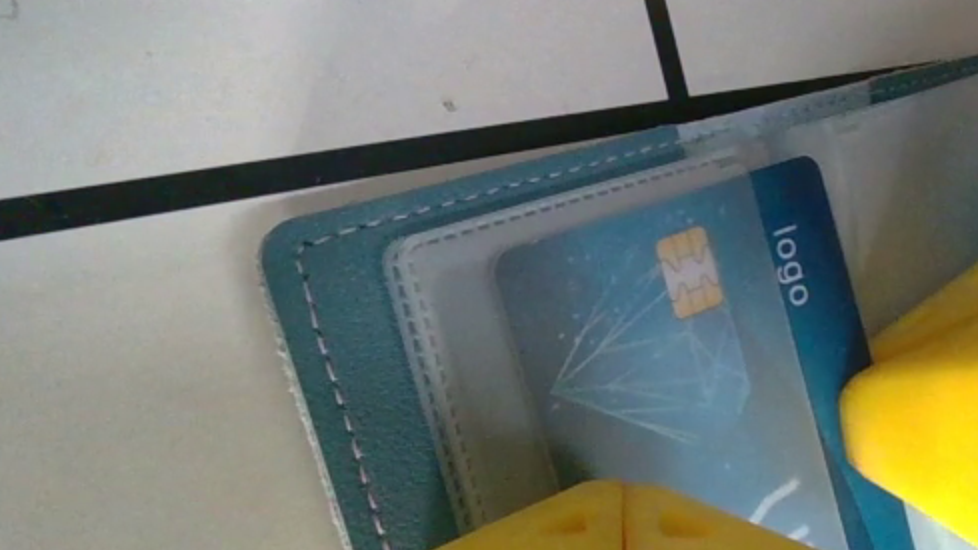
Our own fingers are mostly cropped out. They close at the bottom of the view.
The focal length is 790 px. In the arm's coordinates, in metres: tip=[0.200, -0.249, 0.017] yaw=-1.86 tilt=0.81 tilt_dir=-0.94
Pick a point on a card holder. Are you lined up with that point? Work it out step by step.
Card holder: pixel (329, 335)
Where the gripper would land if lowered straight down: (569, 512)
Offset right in the image ≈ -0.033 m
Offset up in the image ≈ 0.022 m
Image right, in the arm's axes = (cos(yaw), sin(yaw)) = (cos(-1.86), sin(-1.86)) = (-0.285, -0.958)
Image up, in the arm's axes = (-sin(yaw), cos(yaw)) = (0.958, -0.285)
Move = offset right × image right + offset up × image up = -0.033 × (-0.285, -0.958) + 0.022 × (0.958, -0.285) = (0.030, 0.025) m
Goal = tip + move = (0.200, -0.249) + (0.030, 0.025) = (0.230, -0.224) m
Length of the move = √(0.030² + 0.025²) = 0.039 m
Lined up (within 0.02 m)? 0.039 ≥ 0.02, so no
